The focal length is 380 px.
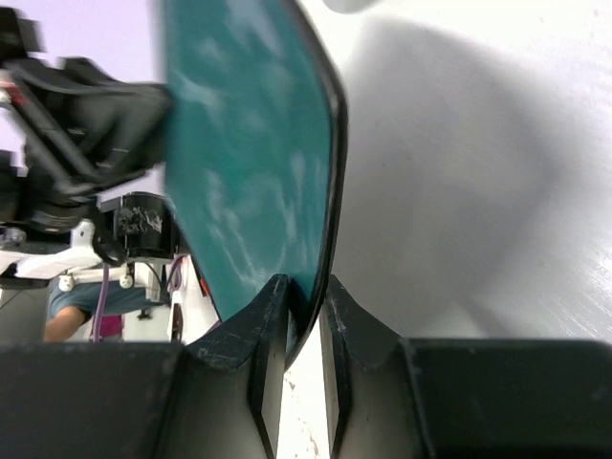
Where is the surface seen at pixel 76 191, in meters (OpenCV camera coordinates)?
(-0.156, -0.025, 0.259)

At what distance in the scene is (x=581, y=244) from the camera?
114mm

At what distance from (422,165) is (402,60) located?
0.059m

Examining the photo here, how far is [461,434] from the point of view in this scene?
29 mm

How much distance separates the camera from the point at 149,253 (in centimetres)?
45.0

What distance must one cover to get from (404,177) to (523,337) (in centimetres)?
9.0

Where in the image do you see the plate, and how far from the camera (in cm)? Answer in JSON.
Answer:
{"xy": [248, 172], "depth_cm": 16.8}

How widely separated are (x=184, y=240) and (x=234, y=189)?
0.331m

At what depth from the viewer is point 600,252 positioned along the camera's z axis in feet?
0.359

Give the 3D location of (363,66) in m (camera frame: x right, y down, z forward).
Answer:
(0.037, -0.097, 0.224)

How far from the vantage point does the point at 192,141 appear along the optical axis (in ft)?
0.711

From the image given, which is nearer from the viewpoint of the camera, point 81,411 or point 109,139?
point 81,411

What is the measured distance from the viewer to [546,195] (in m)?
0.124

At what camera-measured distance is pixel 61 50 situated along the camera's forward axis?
577 mm

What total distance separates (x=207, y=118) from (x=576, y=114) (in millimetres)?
156

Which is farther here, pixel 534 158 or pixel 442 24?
pixel 442 24

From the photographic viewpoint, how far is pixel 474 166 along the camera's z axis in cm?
15.1

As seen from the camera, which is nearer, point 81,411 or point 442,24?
point 81,411
